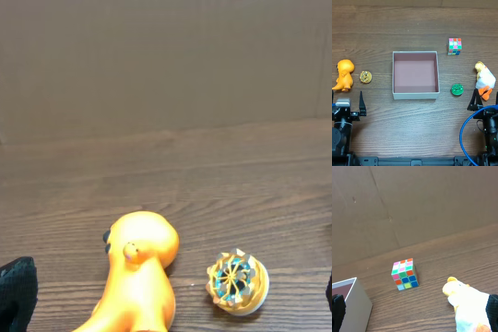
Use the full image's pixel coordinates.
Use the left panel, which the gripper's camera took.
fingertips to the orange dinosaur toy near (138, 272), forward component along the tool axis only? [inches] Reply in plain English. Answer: The forward distance from the fingertips along the gripper's axis to the orange dinosaur toy near (138, 272) is 4 in.
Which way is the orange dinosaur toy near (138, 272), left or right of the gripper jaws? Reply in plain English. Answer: Horizontally, the orange dinosaur toy near (138, 272) is offset from the gripper to the left.
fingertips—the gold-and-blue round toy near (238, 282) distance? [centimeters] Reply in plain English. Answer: From the end effector fingertips to the gold-and-blue round toy near (238, 282) it is 17 cm.
